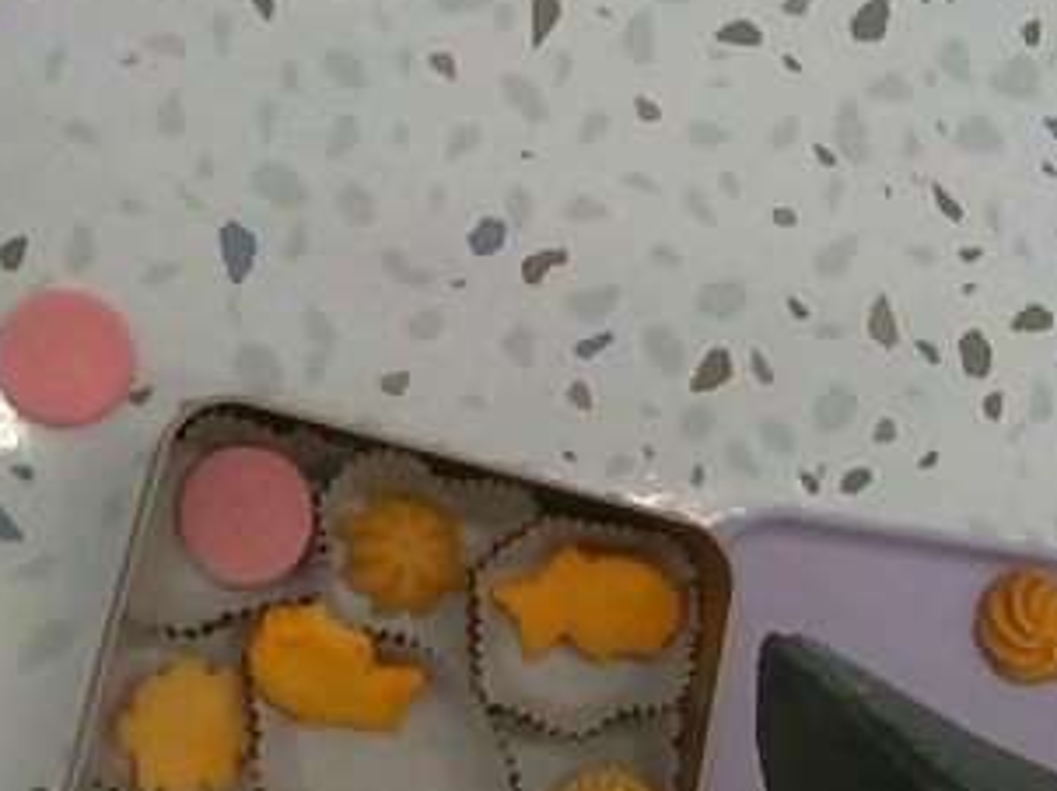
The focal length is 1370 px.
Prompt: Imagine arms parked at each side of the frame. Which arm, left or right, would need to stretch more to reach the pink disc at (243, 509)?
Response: right

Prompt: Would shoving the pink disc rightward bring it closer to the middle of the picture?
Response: yes

